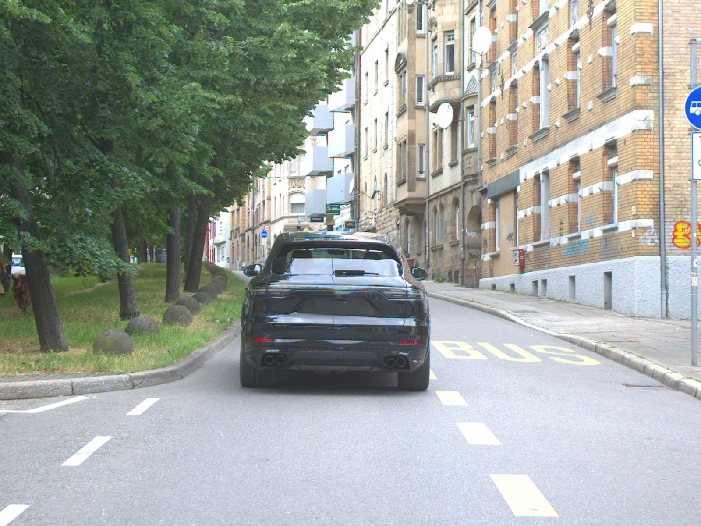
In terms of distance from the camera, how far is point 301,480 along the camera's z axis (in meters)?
9.62

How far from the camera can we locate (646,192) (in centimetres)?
3338

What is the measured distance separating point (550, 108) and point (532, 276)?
206 inches

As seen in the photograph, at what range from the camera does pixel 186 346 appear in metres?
19.2

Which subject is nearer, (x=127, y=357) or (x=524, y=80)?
(x=127, y=357)

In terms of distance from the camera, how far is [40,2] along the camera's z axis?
16.8 meters

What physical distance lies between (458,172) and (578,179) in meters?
20.5

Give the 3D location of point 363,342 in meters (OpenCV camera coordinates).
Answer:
(0.12, 0.77, 14.45)

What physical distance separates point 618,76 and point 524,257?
13046mm

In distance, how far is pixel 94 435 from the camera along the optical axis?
11.7 meters

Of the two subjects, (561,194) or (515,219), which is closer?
(561,194)

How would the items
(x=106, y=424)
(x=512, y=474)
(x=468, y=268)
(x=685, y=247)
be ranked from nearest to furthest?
(x=512, y=474) → (x=106, y=424) → (x=685, y=247) → (x=468, y=268)

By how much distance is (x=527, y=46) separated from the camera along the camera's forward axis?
4731 cm

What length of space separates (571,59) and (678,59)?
26.0ft

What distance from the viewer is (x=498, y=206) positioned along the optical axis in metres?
52.7

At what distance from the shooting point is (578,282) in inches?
1565

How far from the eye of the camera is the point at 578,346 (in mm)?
24859

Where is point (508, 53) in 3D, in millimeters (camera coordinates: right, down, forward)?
(5432, -7184, 51751)

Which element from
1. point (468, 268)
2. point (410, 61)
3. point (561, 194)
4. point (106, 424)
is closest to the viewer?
point (106, 424)

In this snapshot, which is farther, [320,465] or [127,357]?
[127,357]

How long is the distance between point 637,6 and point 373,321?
21.6 metres

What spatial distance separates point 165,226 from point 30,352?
12.5 metres

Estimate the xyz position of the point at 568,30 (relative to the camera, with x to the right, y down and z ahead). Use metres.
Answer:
(6.04, -6.39, 41.45)
